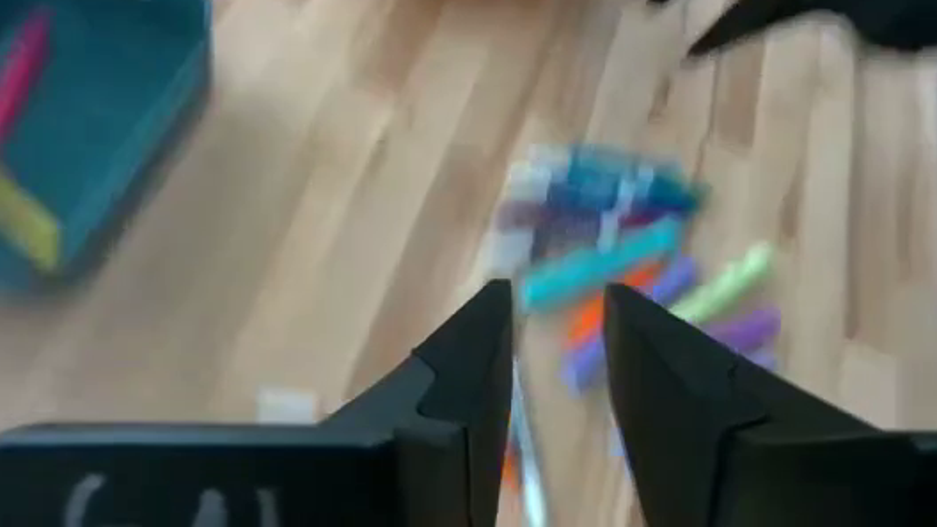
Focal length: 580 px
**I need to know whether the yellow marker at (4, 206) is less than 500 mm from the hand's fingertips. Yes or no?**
Yes.

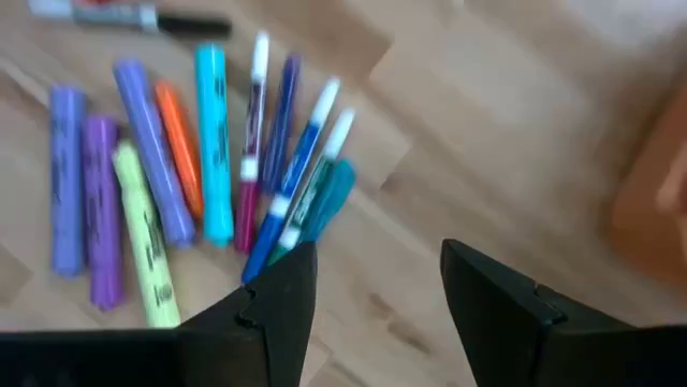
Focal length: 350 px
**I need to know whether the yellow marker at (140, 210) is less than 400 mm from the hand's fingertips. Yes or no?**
Yes.

